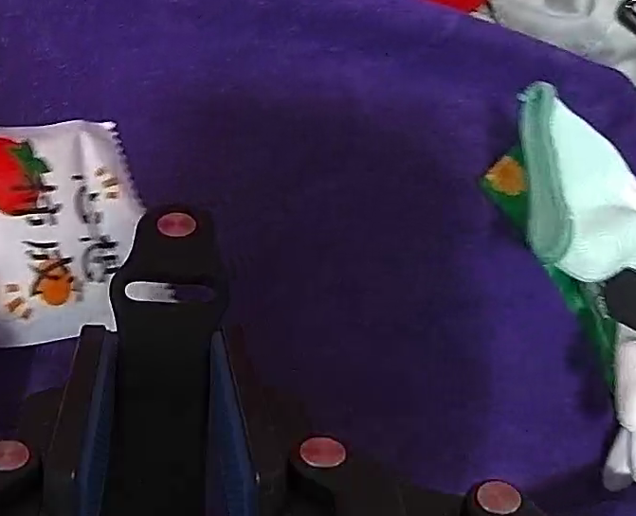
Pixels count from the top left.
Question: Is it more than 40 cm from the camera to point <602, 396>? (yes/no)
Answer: No

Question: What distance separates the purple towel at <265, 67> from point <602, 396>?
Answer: ~19.8 cm

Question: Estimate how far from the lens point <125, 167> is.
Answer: ~16.8 cm

